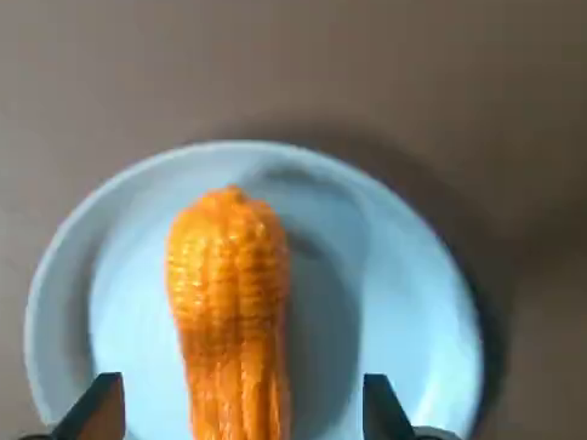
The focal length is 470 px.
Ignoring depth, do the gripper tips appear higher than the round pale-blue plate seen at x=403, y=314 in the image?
No.
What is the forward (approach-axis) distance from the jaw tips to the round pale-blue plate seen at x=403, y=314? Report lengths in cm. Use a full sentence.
Only counting the approach direction, the round pale-blue plate seen at x=403, y=314 is forward of the fingertip plane by 3.8 cm.
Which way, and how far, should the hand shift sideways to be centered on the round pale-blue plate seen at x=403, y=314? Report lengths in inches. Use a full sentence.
Seen from the wrist camera, the round pale-blue plate seen at x=403, y=314 is offset from the fingertips by 2.4 in to the right.
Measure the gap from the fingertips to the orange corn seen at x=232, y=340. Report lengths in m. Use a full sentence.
The straight-line distance between the gripper tips and the orange corn seen at x=232, y=340 is 0.015 m.
